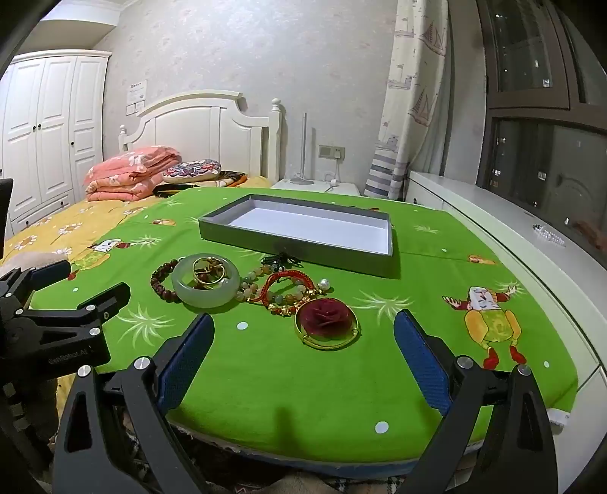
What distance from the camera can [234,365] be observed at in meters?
0.17

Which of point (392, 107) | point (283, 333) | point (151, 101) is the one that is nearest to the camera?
point (283, 333)

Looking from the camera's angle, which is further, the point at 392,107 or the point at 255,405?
the point at 392,107

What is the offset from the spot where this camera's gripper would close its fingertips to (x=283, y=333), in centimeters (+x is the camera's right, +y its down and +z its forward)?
(-2.1, 3.9, 7.7)

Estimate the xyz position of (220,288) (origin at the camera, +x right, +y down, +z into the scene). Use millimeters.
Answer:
(-87, 39, 227)

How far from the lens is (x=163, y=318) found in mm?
203

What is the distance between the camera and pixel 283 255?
298 millimetres

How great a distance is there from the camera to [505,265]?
1.077 ft

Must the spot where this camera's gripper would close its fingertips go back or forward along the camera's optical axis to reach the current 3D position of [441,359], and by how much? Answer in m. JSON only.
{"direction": "back", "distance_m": 0.060}

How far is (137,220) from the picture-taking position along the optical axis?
0.43 meters

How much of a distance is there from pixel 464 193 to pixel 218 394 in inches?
31.28

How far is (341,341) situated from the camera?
0.653 ft

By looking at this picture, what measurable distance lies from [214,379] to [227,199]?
48.3 centimetres

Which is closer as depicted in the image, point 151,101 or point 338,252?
point 338,252

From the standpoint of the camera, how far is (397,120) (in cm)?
104.2

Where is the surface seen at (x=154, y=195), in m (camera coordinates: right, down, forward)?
(-0.970, -0.355, 1.246)

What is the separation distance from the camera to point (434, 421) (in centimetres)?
12.2

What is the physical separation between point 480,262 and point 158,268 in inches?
20.11

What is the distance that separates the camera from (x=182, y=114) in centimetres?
138.2

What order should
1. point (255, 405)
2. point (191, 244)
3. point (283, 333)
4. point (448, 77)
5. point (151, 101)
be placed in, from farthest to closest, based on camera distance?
point (151, 101), point (448, 77), point (191, 244), point (283, 333), point (255, 405)

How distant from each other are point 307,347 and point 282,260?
130 mm

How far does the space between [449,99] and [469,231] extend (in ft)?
2.64

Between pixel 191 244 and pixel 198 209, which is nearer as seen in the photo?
pixel 191 244

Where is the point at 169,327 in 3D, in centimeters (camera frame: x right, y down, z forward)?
(-13.4, 7.5, 19.4)

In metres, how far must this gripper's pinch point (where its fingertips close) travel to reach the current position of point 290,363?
0.07

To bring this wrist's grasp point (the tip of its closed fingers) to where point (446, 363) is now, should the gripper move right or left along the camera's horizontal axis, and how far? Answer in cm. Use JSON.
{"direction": "right", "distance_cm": 5.0}

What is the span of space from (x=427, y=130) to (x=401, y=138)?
0.446 ft
